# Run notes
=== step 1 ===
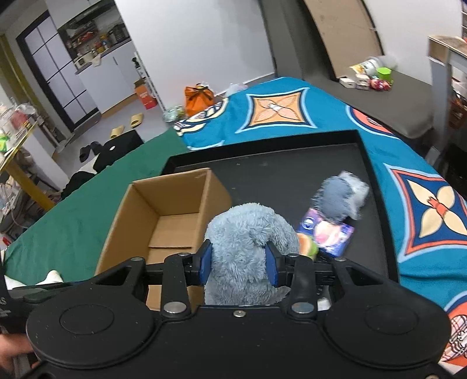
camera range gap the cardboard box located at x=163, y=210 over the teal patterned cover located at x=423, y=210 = 13cm.
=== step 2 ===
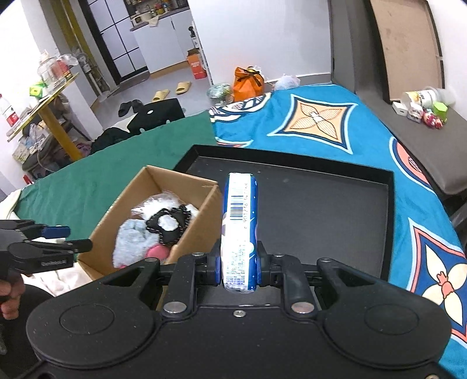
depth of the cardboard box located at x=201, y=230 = 26cm.
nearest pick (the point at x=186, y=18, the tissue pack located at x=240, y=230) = The tissue pack located at x=240, y=230.
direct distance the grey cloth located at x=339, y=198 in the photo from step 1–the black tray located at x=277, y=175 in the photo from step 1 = 14cm.
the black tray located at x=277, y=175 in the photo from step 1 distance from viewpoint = 39cm.
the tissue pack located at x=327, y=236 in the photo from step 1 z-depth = 27cm.
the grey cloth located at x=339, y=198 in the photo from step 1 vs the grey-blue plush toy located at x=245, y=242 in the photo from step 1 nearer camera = The grey-blue plush toy.
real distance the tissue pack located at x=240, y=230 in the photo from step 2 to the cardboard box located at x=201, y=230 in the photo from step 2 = 16cm.
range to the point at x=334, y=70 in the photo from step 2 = 137cm.
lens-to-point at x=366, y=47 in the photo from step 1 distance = 61cm.
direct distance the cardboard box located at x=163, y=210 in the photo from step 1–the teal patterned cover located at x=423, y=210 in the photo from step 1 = 45cm.
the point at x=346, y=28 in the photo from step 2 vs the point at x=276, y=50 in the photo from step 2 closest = The point at x=346, y=28 in the photo from step 2.
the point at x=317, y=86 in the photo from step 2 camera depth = 56cm.
